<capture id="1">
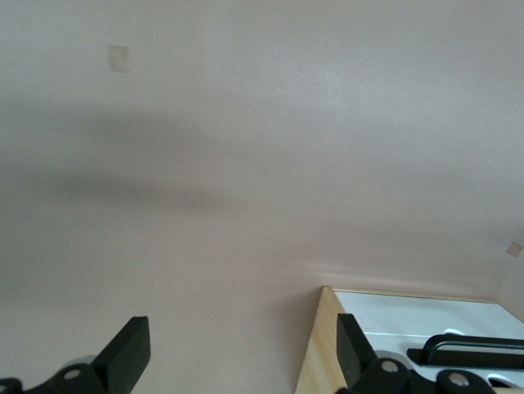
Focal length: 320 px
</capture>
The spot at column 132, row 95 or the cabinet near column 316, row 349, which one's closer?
spot at column 132, row 95

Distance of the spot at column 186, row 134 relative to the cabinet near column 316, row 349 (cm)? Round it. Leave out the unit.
40

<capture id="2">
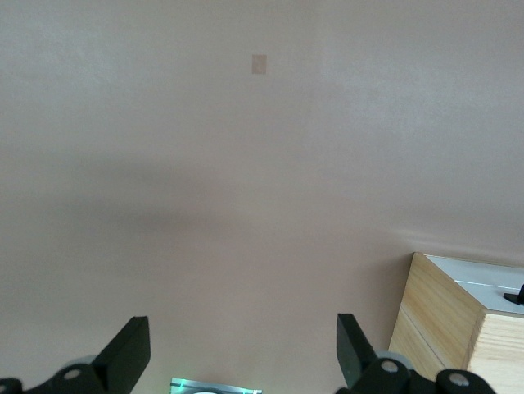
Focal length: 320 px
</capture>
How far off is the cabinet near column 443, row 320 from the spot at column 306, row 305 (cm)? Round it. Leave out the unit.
24

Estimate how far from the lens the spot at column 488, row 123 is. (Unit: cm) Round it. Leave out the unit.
54

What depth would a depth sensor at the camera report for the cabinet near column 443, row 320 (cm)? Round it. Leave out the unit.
48

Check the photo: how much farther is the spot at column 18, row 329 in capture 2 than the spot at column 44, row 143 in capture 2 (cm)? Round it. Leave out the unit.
9

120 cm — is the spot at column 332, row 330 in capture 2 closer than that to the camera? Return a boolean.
true

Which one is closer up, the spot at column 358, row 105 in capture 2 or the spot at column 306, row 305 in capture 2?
spot at column 358, row 105 in capture 2

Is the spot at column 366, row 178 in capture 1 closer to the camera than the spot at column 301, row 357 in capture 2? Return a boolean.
true

